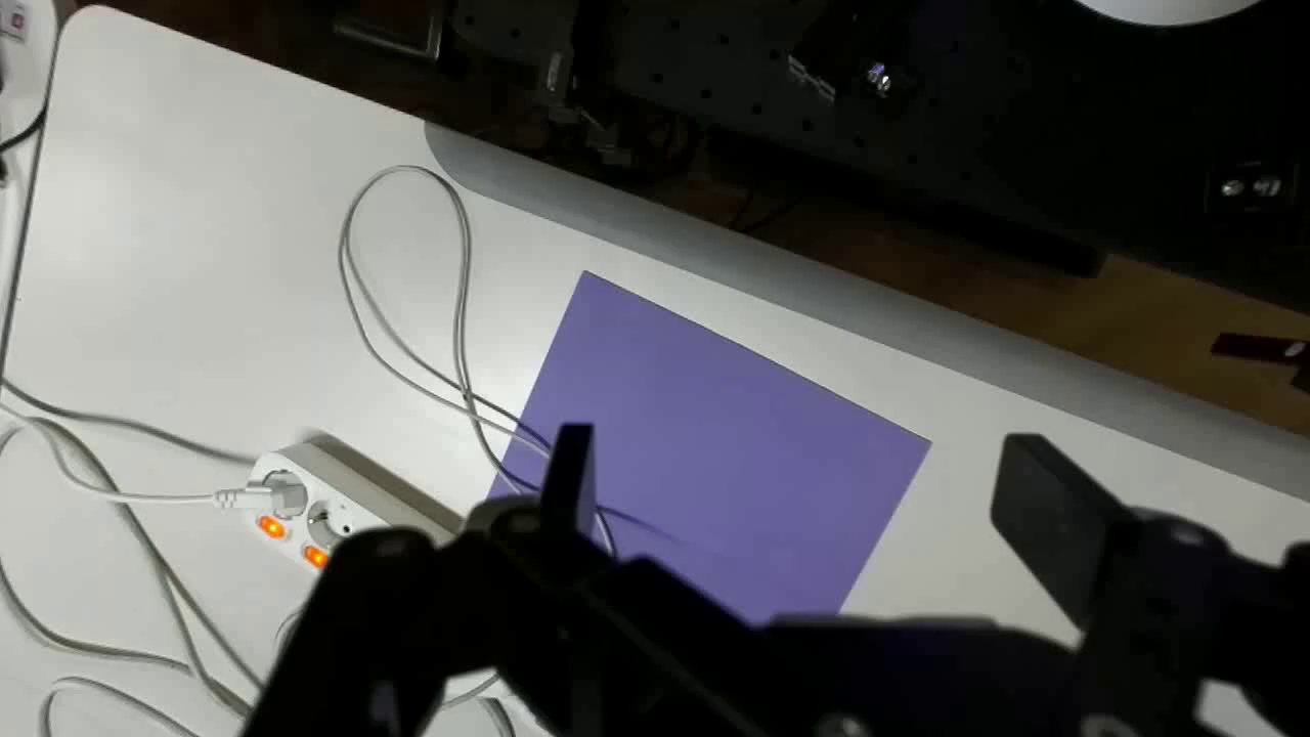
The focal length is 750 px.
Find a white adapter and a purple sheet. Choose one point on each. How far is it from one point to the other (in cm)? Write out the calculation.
White adapter: pixel (361, 500), depth ~ 54.1 cm
Purple sheet: pixel (766, 472), depth ~ 50.7 cm
Difference in the image plane ~ 28.7 cm
Depth difference = 54.1 - 50.7 = 3.4 cm
Straight-line distance = sqrt(difference in the image plane**2 + depth difference**2) = sqrt(28.7**2 + 3.4**2) = 28.9 cm
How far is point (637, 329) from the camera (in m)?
0.512
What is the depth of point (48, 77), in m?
0.582
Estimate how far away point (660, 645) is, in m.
0.083
